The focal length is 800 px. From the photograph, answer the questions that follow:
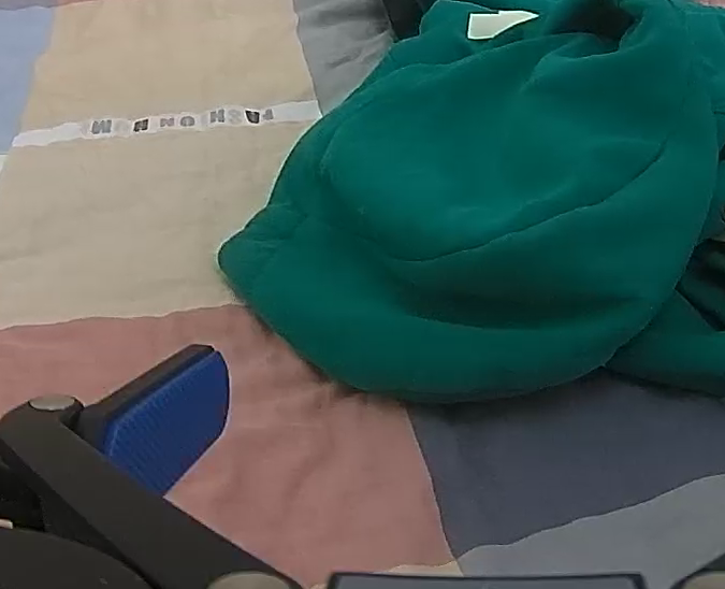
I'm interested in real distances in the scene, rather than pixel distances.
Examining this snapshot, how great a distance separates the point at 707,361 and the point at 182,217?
1.033 feet

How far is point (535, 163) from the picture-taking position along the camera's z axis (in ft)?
1.262

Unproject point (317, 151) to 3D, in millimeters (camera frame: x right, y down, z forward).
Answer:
(-27, -82, 462)

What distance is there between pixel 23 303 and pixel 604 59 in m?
0.349

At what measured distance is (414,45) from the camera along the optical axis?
554mm

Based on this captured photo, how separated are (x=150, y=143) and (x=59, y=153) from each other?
6.8cm

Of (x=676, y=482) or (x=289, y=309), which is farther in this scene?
(x=289, y=309)

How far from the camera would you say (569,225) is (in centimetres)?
33.3

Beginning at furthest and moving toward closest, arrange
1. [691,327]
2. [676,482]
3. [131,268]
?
[131,268], [691,327], [676,482]

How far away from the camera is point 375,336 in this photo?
380mm

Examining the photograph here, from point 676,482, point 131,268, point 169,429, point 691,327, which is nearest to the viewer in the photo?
point 169,429

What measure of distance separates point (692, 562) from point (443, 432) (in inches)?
4.95

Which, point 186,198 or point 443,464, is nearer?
point 443,464

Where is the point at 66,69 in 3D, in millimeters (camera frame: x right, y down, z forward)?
(-257, -180, 635)

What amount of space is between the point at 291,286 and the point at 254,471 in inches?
4.15

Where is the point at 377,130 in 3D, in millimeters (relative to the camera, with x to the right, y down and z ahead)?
(8, -93, 456)

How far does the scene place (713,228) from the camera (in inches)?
15.75

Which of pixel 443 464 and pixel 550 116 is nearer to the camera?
pixel 443 464

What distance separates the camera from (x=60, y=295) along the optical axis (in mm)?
431

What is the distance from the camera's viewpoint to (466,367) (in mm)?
359

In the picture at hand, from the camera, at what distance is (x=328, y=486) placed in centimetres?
34.4

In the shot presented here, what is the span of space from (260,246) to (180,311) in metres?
0.056

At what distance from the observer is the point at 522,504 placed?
332mm
